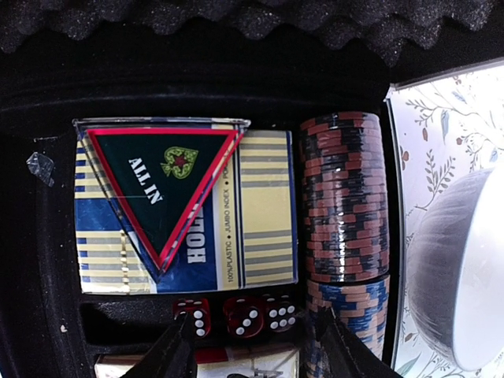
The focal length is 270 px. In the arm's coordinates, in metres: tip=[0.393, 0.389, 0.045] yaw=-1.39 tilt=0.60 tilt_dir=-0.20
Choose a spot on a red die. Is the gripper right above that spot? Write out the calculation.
Red die: pixel (242, 310)
Spot straight below the gripper: (248, 313)
Gap right in the picture: about -0.003 m
Gap up in the picture: about 0.002 m
Picture right, in the arm's axes = (cos(yaw), sin(yaw)) = (cos(-1.39), sin(-1.39)) = (0.180, -0.984)
Picture up, in the arm's axes = (-sin(yaw), cos(yaw)) = (0.984, 0.180)
Move = gap right * picture right + gap up * picture up = -0.003 * (0.180, -0.984) + 0.002 * (0.984, 0.180) = (0.001, 0.003) m
New position = tip + move = (0.393, 0.389) + (0.001, 0.003) = (0.394, 0.392) m
Distance to move = sqrt(0.001^2 + 0.003^2) = 0.003 m
Lined up (within 0.02 m)? 0.003 < 0.02, so yes
